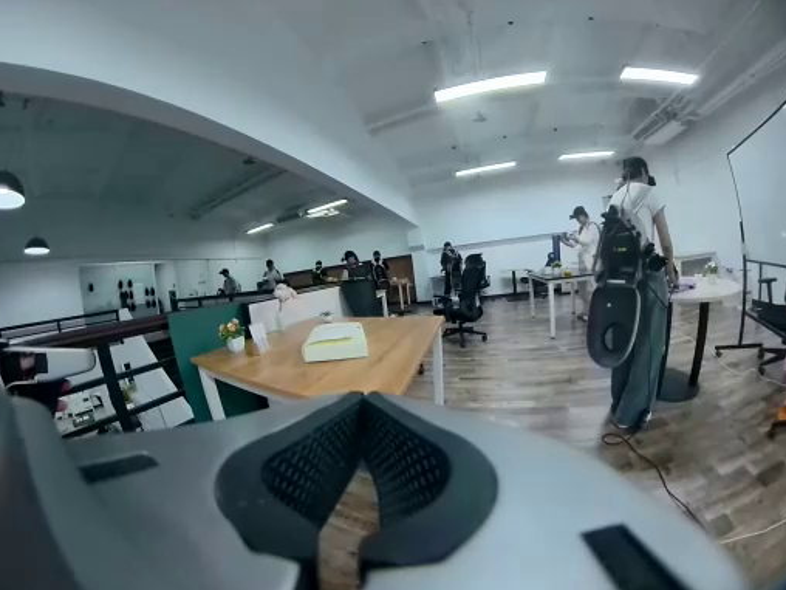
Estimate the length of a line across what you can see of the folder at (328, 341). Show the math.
Physical size ≈ 23.5 cm
Opposite edges: (304, 344), (366, 338)
Size in pixels = √((366 − 304)² + (344 − 338)²) = 62 px
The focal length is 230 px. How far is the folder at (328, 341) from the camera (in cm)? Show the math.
Depth = focal length × physical size / size in pixels = 230 × 23.5 / 62 = 87.2 cm
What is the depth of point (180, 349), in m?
0.916
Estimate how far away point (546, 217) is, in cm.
466.8
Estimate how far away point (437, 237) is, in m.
5.777
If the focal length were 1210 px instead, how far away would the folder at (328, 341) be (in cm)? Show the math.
Depth = focal length × physical size / size in pixels = 1210 × 23.5 / 62 = 458.6 cm
